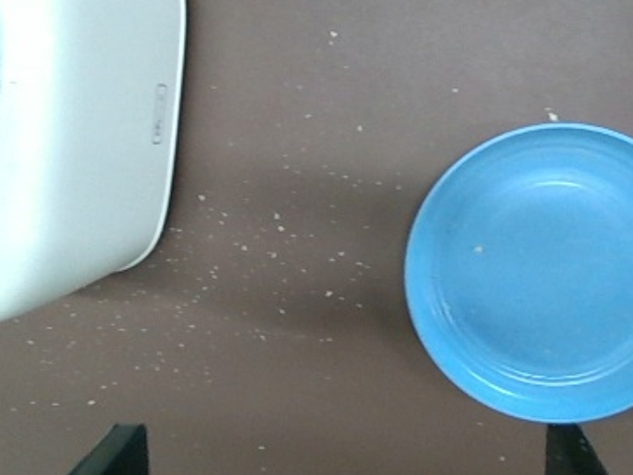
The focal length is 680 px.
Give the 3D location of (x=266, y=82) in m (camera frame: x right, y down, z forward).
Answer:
(-0.033, -0.106, 0.458)

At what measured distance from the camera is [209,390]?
51.3cm

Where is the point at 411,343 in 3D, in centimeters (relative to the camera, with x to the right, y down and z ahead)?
(6.8, 7.4, 47.8)

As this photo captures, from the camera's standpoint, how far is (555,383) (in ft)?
1.475

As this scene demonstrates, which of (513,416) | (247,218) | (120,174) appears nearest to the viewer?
(120,174)

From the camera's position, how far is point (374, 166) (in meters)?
0.457

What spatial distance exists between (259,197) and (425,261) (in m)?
0.123

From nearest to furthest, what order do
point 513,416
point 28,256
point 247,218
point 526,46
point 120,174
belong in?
1. point 28,256
2. point 120,174
3. point 526,46
4. point 513,416
5. point 247,218

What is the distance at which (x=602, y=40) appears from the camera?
412mm

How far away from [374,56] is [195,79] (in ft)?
0.408

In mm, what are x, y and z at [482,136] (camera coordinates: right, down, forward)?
(111, -68, 439)

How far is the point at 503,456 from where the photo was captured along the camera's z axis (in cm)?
48.3

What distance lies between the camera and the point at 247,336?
0.499m

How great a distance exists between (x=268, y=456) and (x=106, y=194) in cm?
24.0

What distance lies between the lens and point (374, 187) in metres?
0.460

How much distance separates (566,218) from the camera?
1.417 feet

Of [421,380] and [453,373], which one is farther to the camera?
[421,380]

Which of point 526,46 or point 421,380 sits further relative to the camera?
point 421,380

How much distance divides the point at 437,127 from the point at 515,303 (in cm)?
13.0

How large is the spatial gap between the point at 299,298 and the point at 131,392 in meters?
0.148

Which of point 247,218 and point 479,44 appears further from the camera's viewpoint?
point 247,218

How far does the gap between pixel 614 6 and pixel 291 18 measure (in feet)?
0.698

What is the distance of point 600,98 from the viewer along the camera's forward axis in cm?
42.0
